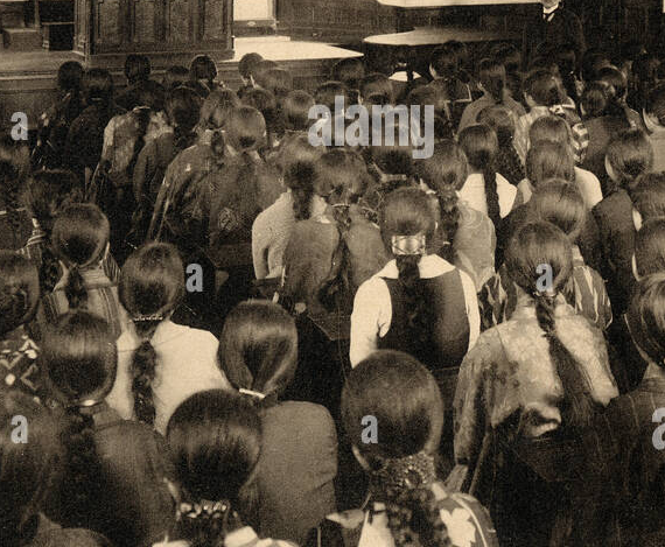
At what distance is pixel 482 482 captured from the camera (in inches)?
119

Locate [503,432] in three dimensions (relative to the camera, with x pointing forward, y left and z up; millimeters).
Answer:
(2967, -398, -367)

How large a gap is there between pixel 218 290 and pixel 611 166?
5.01ft

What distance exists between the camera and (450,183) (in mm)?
3749

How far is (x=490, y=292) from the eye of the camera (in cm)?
386

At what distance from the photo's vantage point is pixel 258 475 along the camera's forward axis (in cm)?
259

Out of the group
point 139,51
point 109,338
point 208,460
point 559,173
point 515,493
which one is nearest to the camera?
point 208,460

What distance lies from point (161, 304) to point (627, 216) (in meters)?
1.70

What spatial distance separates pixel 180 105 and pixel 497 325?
248cm

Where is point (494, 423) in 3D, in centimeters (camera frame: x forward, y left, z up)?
(296, -38, -35)

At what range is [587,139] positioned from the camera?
4.79 m

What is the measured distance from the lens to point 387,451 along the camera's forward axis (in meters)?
2.17

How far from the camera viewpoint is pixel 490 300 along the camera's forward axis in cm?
387

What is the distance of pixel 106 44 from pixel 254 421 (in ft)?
27.4

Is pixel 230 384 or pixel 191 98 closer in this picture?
pixel 230 384

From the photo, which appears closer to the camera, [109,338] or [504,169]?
[109,338]

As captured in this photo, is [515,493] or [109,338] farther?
[515,493]

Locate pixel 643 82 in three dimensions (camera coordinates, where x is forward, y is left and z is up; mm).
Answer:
(5788, -1443, 886)

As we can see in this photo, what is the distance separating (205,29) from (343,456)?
7.05m

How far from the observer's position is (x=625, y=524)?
8.88 feet

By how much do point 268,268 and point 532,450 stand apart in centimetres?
138

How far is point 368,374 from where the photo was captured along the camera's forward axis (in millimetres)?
2201

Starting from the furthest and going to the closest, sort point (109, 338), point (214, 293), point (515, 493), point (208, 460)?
point (214, 293) > point (515, 493) > point (109, 338) > point (208, 460)
